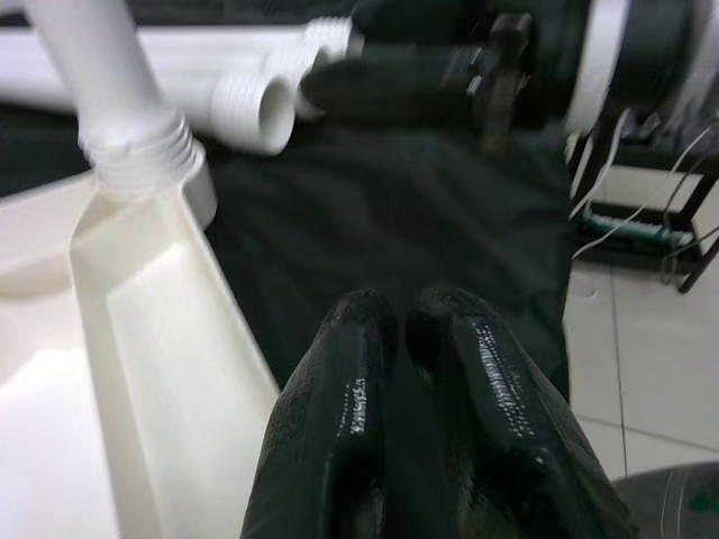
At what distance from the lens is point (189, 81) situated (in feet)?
0.96

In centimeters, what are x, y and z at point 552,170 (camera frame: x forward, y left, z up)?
(27.1, -11.0, 5.8)

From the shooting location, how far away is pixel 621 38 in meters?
0.14

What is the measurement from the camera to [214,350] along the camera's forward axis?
0.18 meters

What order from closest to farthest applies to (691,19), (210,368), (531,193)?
(691,19), (210,368), (531,193)

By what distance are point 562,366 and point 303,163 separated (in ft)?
0.63

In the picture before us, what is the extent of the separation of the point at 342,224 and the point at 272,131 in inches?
3.34

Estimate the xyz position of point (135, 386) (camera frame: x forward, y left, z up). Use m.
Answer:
(0.179, 0.092, -0.047)

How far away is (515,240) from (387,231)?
2.60 inches

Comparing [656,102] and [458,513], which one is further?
[656,102]

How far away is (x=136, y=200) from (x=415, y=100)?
5.83 inches

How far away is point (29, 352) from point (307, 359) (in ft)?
0.58

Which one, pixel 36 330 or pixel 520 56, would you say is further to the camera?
pixel 36 330

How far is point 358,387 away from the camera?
63 millimetres

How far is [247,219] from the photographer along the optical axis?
25.7 cm

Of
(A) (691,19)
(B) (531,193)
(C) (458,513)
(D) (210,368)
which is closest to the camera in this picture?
(C) (458,513)

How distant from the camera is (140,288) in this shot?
21.4cm

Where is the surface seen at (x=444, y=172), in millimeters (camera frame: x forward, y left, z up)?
(278, -47, 58)

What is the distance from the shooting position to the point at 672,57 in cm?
13.6

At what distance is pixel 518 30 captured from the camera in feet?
0.43

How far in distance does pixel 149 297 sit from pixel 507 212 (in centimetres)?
18.6

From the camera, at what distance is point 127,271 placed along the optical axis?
218 millimetres
